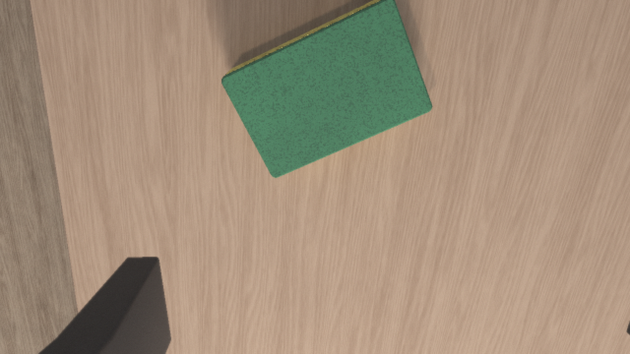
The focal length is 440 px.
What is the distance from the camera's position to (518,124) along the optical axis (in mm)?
292

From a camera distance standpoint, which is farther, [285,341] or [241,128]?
[285,341]

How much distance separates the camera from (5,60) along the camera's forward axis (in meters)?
1.082

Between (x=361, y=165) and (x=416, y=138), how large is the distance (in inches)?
1.63

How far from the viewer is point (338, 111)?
254 mm

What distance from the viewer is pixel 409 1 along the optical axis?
26.1 cm

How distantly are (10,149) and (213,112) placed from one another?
1161mm

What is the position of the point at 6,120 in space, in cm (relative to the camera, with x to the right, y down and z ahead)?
(-80.5, -14.8, 114.0)

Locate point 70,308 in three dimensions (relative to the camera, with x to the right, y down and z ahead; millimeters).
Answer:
(-768, 413, 1374)

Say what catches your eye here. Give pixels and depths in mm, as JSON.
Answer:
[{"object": "sponge", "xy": [329, 88], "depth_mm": 248}]

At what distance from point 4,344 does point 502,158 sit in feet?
5.562

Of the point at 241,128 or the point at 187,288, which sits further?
the point at 187,288

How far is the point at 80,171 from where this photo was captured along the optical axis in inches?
11.76

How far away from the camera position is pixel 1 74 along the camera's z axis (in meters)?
1.095

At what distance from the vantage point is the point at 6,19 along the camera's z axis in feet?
3.431

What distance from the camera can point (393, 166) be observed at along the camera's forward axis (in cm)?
30.2

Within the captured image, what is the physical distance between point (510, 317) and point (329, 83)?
0.249 meters

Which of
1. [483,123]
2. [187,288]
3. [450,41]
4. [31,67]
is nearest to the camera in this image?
[450,41]
